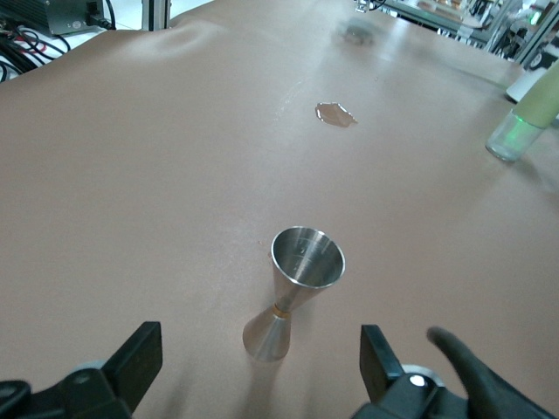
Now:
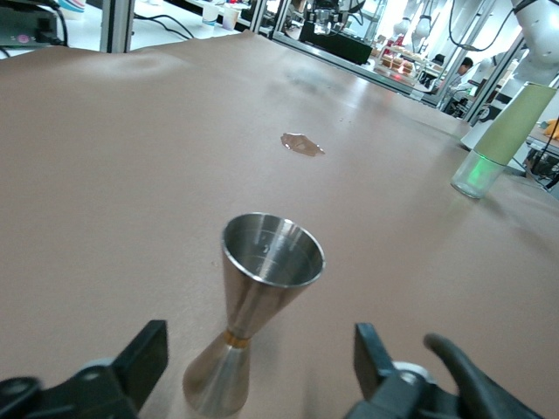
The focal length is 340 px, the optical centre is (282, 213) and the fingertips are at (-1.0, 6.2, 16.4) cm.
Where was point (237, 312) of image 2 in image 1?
[281, 294]
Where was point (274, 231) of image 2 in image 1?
[309, 239]
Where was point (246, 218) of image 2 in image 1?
[288, 231]
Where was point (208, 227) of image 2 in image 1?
[253, 209]
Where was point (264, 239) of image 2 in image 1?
[301, 243]
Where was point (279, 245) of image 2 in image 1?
[314, 249]
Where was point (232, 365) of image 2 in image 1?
[278, 328]
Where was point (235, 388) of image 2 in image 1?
[280, 343]
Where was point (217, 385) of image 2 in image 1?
[267, 341]
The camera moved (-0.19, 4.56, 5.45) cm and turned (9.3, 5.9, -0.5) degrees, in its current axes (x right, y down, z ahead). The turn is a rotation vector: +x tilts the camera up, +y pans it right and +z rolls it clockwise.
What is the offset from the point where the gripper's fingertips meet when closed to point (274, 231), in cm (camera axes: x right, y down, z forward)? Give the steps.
Same point in image 1: (309, 239)
Lens distortion: small
Without the rotation = (309, 239) rotated by (-9.3, -5.9, 0.5) degrees = (274, 296)
Parallax in y = 296 - 231 = 65 px
Pixels from centre = 296 - 213 = 83 px
Depth = (focal length * move down - pixels from centre * move ahead) / parallax = (340 * 4.56 - 83 * 5.45) / 65 = (1550.4 - 452.35) / 65 = 1098.05 / 65 = 16.9 cm
Right of the camera = (x - centre x) * depth / focal length = (274 - 282) * 16.9 / 340 = -0.4 cm
Down from the camera = (y - centre y) * depth / focal length = (231 - 213) * 16.9 / 340 = 0.9 cm
Offset = (right, down, depth) - fingertips = (-0.4, 0.9, 16.9) - (-1.0, 6.2, 16.4) = (0.6, -5.3, 0.5) cm
Between the fingers? no
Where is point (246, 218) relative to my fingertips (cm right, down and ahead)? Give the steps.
Same point in image 1: (288, 231)
Lens distortion: small
Without the rotation = (288, 231) rotated by (-9.3, -5.9, 0.5) degrees = (252, 287)
Parallax in y = 287 - 218 = 69 px
Pixels from centre = 287 - 213 = 74 px
Depth = (focal length * move down - pixels from centre * move ahead) / parallax = (340 * 4.56 - 74 * 5.45) / 69 = (1550.4 - 403.3) / 69 = 1147.1 / 69 = 16.6 cm
Right of the camera = (x - centre x) * depth / focal length = (246 - 282) * 16.6 / 340 = -1.8 cm
Down from the camera = (y - centre y) * depth / focal length = (218 - 213) * 16.6 / 340 = 0.2 cm
Offset = (right, down, depth) - fingertips = (-1.8, 0.2, 16.6) - (-1.0, 6.2, 16.4) = (-0.8, -6.0, 0.2) cm
Between the fingers? no
